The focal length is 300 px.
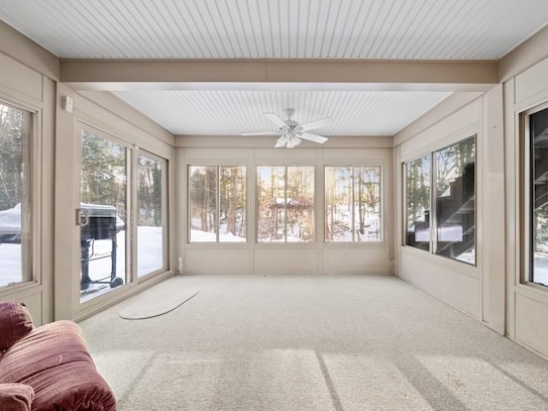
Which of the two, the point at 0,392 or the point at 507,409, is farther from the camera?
the point at 507,409

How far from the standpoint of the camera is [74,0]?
7.52 feet

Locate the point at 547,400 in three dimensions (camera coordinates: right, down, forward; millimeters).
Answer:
(1885, 1341, 1915)

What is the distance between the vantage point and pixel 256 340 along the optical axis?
2959 mm

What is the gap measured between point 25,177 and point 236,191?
354cm

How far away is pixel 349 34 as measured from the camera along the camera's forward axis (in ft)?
8.52

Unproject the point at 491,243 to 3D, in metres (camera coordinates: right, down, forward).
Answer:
(2.40, 0.42, 3.10)

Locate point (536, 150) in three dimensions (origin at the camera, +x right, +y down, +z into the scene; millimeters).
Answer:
(2504, -519, 2651)

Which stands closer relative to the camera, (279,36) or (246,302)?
(279,36)

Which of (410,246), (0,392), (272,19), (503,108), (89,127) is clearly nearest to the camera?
(0,392)

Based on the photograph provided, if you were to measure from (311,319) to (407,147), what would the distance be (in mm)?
3649

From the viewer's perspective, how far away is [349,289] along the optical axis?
478 cm

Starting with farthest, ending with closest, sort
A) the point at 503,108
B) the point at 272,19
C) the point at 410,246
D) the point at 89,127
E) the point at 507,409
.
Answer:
1. the point at 410,246
2. the point at 89,127
3. the point at 503,108
4. the point at 272,19
5. the point at 507,409

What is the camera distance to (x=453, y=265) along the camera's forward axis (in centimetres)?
386

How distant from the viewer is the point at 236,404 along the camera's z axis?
2.02m

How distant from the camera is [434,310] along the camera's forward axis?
3.73 m

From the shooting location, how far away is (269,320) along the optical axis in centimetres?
349

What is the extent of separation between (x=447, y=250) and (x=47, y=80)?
528cm

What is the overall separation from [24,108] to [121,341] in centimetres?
241

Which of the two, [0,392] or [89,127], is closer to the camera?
[0,392]

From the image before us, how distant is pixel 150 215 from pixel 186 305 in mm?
1935

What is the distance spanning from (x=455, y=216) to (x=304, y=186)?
9.61 ft

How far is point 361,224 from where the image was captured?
19.8 ft
